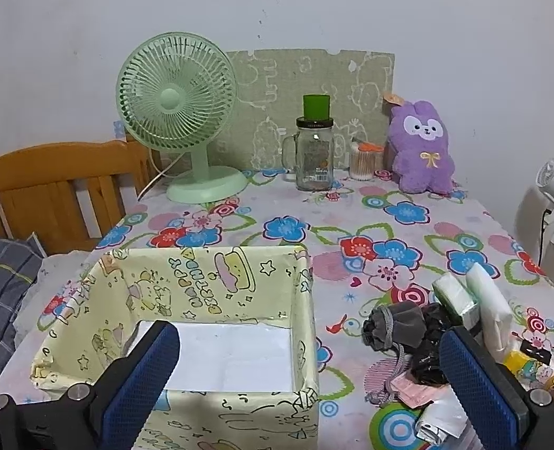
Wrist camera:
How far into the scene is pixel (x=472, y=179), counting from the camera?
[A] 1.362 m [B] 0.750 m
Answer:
[B] 0.750 m
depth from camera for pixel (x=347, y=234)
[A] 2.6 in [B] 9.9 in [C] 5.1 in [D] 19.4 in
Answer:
[D] 19.4 in
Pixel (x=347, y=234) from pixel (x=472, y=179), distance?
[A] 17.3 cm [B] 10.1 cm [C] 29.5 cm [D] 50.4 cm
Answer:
[D] 50.4 cm
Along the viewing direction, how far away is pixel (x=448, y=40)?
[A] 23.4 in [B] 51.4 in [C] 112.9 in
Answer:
[A] 23.4 in
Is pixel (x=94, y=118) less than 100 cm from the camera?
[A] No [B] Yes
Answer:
[B] Yes
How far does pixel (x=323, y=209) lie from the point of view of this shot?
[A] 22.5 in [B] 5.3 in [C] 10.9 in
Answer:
[A] 22.5 in
